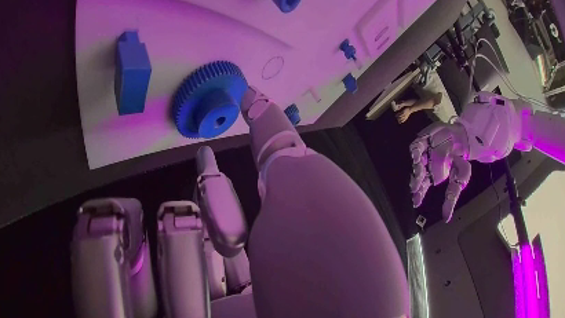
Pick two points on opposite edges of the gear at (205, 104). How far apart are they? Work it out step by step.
Physical span ~ 5.8 cm
Edge pixels: (179, 132), (240, 70)
Span in pixels = sqrt((240 - 179)**2 + (132 - 70)**2) = 87 px
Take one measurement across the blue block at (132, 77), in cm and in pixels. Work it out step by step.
Physical span ~ 3.3 cm
Edge pixels: (132, 30), (132, 113)
Span in pixels = 113 - 30 = 83 px
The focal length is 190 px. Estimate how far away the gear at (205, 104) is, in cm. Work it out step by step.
Depth = focal length * physical span / span in pixels = 190 * 5.8 / 87 = 12.7 cm
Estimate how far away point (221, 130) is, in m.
0.15
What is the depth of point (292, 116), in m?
0.25
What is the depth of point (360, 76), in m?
0.32
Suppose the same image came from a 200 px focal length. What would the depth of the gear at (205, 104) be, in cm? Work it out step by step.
Depth = focal length * physical span / span in pixels = 200 * 5.8 / 87 = 13.3 cm
